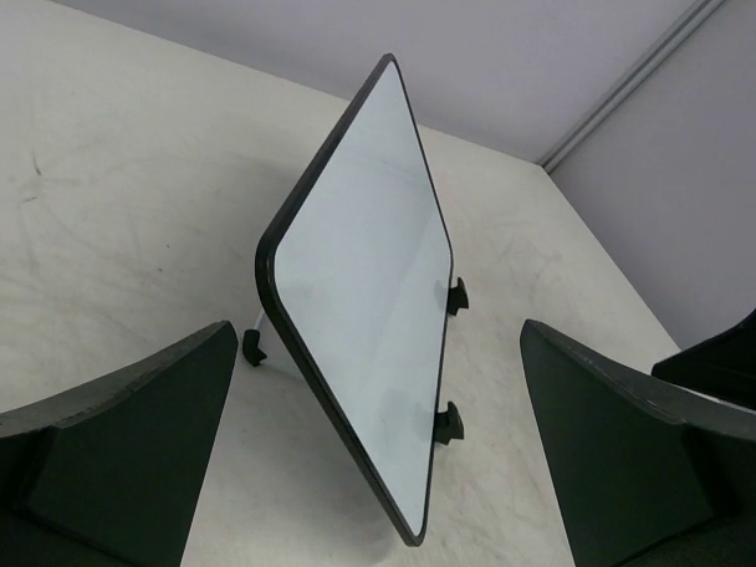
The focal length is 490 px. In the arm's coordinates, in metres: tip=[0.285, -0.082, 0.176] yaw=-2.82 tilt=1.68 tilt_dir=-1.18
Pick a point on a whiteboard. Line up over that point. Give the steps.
Whiteboard: at (352, 262)
Going straight down, the gripper lands at: (209, 515)
Gap right in the image ≈ 0.011 m
Gap up in the image ≈ 0.080 m
Image right, in the arm's axes = (cos(yaw), sin(yaw)) = (cos(-2.82), sin(-2.82)) = (-0.949, -0.316)
Image up, in the arm's axes = (-sin(yaw), cos(yaw)) = (0.316, -0.949)
Move = gap right × image right + gap up × image up = 0.011 × (-0.949, -0.316) + 0.080 × (0.316, -0.949) = (0.015, -0.079) m
Goal = tip + move = (0.285, -0.082) + (0.015, -0.079) = (0.300, -0.161) m
Length of the move = √(0.015² + (-0.079)²) = 0.080 m
Lined up to begin with (within 0.02 m)? 0.080 ≥ 0.02, so no
